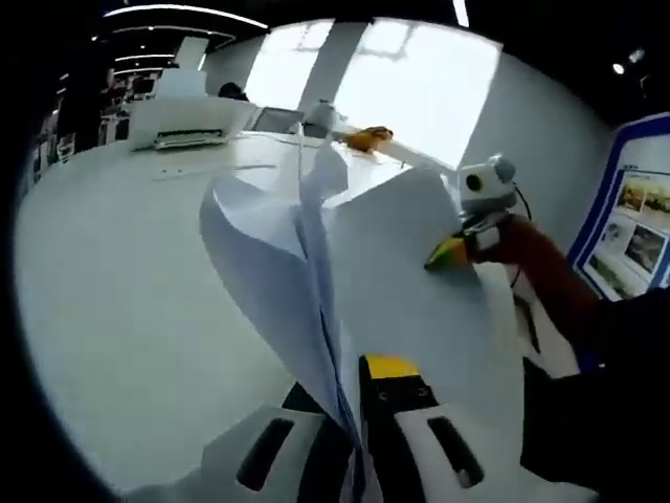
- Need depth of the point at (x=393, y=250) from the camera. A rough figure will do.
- 286mm
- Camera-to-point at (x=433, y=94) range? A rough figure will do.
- 1832mm
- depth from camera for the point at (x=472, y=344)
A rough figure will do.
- 185mm
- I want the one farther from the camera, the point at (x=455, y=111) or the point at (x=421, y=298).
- the point at (x=455, y=111)
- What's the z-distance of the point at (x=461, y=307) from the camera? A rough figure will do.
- 234mm
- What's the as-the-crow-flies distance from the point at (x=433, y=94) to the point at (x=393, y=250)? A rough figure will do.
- 2425mm
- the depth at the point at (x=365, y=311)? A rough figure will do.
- 183mm
